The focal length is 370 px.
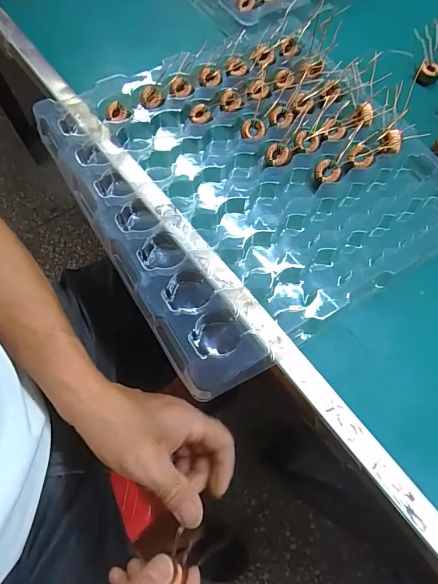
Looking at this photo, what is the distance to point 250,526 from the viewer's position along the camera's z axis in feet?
2.74

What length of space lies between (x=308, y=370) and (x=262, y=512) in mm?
740

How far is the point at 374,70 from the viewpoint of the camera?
34.5 centimetres

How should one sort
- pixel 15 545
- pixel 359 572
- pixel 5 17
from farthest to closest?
pixel 359 572 > pixel 5 17 > pixel 15 545

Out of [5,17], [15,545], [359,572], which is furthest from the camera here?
[359,572]

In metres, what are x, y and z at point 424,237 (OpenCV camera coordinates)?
(0.166, -0.044, 0.297)

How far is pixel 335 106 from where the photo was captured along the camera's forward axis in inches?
13.37

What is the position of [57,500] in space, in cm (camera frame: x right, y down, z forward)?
(-13.7, 17.6, 31.2)

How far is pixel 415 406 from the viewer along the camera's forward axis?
0.26 metres

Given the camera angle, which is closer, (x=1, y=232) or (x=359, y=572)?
(x=1, y=232)

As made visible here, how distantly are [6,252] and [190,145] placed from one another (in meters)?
0.19

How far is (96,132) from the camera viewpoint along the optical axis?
0.33 m

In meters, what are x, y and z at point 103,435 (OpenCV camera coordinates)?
(-0.087, 0.108, 0.278)

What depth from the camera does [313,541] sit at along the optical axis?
0.83 m

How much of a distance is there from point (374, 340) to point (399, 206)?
0.388 feet

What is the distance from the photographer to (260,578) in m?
0.80

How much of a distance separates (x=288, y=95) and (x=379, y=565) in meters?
0.93

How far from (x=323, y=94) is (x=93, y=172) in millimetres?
228

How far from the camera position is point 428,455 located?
9.74 inches

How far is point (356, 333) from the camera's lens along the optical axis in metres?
0.27

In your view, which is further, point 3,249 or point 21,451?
point 3,249

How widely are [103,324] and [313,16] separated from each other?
0.44 m
